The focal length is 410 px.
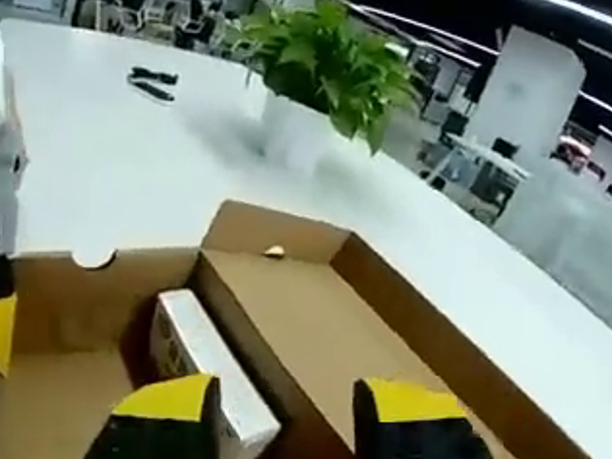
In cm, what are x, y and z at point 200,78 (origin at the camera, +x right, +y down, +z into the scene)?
(-34.2, -49.3, 124.2)

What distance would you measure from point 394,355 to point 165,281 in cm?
17.7

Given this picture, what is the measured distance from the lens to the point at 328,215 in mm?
670

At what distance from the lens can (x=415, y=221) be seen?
824 millimetres

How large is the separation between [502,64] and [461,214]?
16.678 ft

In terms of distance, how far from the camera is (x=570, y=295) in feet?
2.77

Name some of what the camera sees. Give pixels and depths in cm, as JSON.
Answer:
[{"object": "potted plant", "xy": [328, 74], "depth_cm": 67.4}]

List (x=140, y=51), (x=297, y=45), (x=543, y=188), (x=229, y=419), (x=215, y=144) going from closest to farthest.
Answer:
(x=229, y=419) → (x=297, y=45) → (x=215, y=144) → (x=543, y=188) → (x=140, y=51)

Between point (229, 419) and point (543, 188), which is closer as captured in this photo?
point (229, 419)

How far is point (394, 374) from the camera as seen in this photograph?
27.1 centimetres

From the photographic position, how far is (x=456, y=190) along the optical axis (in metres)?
4.36

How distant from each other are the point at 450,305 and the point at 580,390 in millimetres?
263

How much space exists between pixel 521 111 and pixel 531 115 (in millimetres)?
151

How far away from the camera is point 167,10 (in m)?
4.54

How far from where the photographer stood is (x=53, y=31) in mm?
1131

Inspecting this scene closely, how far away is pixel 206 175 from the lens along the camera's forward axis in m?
0.61

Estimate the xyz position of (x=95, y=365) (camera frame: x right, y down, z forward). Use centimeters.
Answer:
(-14.8, 10.0, 25.4)
